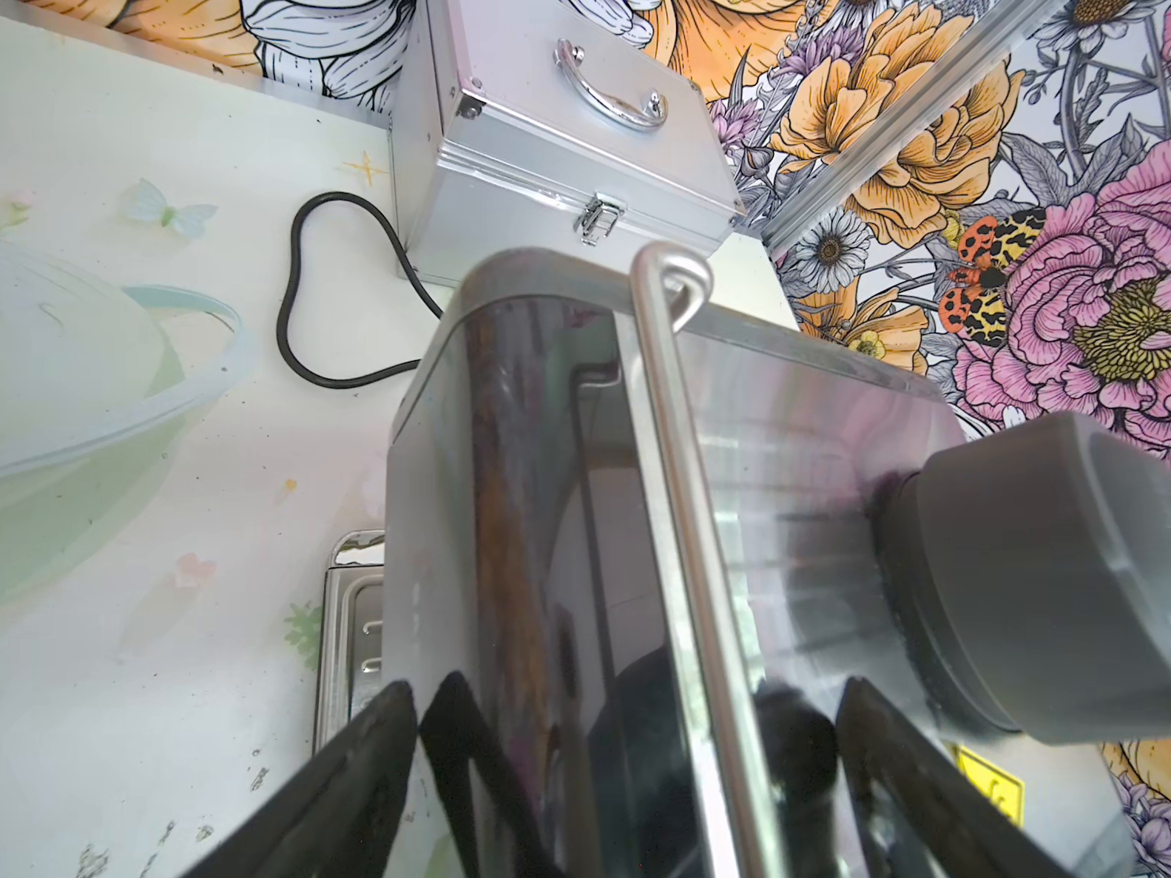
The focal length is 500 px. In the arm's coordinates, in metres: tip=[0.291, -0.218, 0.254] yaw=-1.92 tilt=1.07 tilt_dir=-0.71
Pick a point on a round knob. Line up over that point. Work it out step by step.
Round knob: at (1078, 602)
Going straight down, the gripper lands at: (632, 711)
Error right in the image: about 0.087 m
Error up in the image: about 0.020 m
Image right, in the arm's axes = (cos(yaw), sin(yaw)) = (cos(-1.92), sin(-1.92)) = (-0.342, -0.940)
Image up, in the arm's axes = (-sin(yaw), cos(yaw)) = (0.940, -0.342)
Move = error right * image right + error up * image up = 0.087 * (-0.342, -0.940) + 0.020 * (0.940, -0.342) = (-0.011, -0.089) m
New position = tip + move = (0.291, -0.218) + (-0.011, -0.089) = (0.280, -0.307) m
Length of the move = sqrt((-0.011)^2 + (-0.089)^2) = 0.090 m
Lined up already (within 0.02 m)? 0.090 >= 0.02, so no
